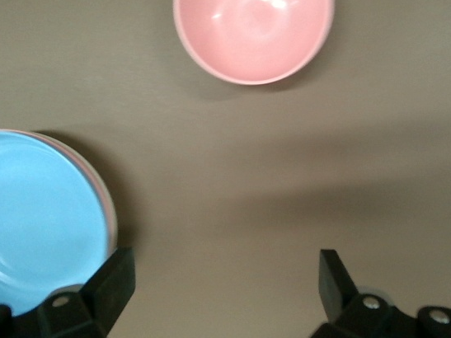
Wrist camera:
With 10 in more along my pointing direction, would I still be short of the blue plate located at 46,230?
no
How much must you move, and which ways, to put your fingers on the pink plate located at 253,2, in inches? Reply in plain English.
The fingertips need to go 0.6 in right, 7.1 in up and 6.9 in forward.
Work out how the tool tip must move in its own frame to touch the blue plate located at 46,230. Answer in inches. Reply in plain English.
In the end effector's own frame, reaching the blue plate located at 46,230 takes a move of 8.5 in left, 2.4 in down and 7.3 in forward.
